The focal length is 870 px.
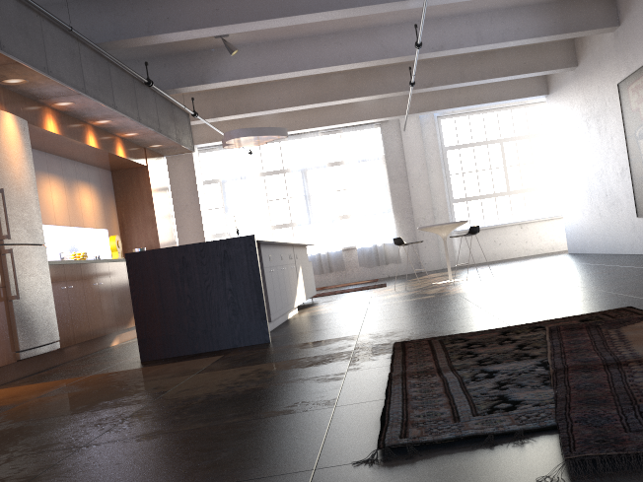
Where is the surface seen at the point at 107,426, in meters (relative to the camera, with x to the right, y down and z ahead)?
(-1.04, 0.91, 4.40)

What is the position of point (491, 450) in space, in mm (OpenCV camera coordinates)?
(514, 637, 2601)

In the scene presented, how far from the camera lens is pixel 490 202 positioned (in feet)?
70.5

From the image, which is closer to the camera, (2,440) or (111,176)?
(2,440)

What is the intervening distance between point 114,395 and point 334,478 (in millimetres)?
3313

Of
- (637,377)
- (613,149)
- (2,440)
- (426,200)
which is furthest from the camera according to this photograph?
(426,200)

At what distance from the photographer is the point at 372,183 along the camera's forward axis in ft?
70.3

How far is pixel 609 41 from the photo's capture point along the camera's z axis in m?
13.3

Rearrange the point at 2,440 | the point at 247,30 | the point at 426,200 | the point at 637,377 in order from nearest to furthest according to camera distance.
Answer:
1. the point at 637,377
2. the point at 2,440
3. the point at 247,30
4. the point at 426,200

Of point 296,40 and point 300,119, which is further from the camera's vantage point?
point 300,119

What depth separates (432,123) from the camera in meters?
21.3

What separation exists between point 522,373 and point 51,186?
8.45m

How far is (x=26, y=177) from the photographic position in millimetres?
8690

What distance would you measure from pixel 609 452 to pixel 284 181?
19.7m

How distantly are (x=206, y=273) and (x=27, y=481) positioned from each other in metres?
4.51

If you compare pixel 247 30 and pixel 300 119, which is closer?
pixel 247 30

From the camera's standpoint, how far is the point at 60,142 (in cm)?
1047

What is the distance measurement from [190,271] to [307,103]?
862 centimetres

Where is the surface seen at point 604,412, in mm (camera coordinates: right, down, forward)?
(889, 541, 2672)

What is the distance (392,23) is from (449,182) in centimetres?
910

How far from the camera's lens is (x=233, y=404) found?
443 cm

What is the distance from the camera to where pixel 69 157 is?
11636 mm

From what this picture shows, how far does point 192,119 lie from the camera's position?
16.1 metres
